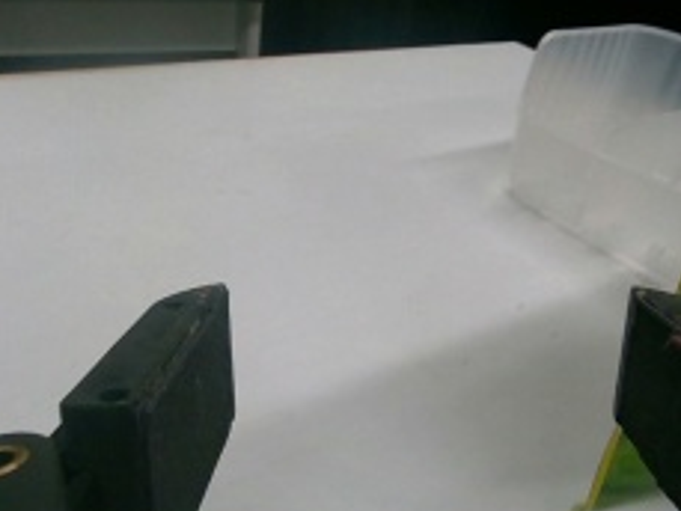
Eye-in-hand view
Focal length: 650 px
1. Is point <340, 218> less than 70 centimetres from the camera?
Yes.
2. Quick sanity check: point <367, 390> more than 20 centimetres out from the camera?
Yes.
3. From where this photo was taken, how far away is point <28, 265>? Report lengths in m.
0.268 metres.
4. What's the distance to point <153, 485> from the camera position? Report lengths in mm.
68 millimetres.
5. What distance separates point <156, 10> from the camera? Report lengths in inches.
64.9 inches.
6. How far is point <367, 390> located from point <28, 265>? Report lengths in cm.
14.8 centimetres.
